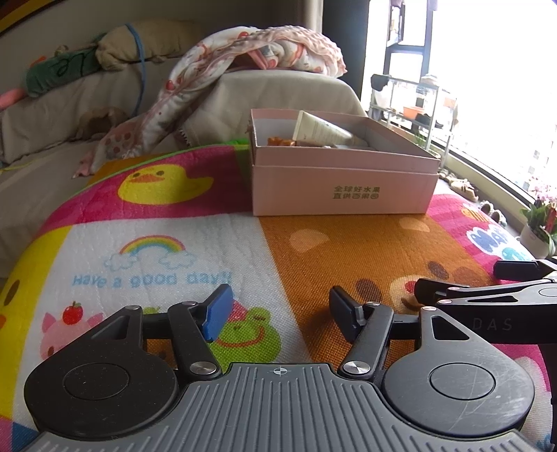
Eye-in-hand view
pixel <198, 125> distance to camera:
39 cm
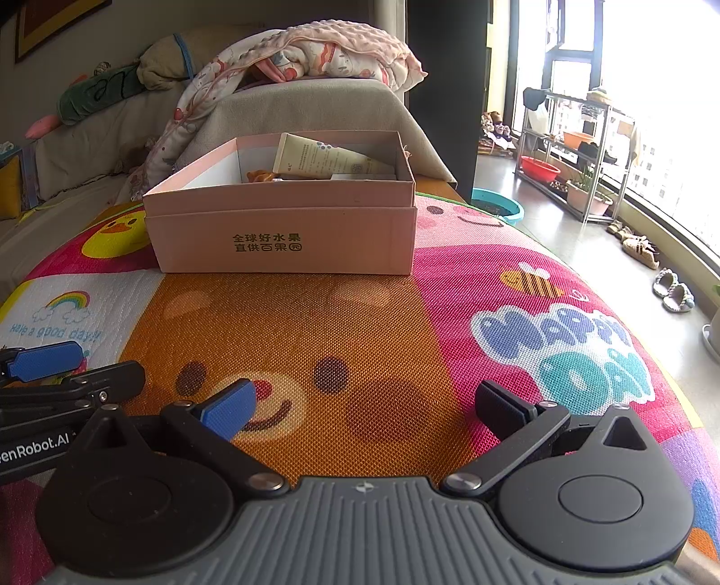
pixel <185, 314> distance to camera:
20 cm
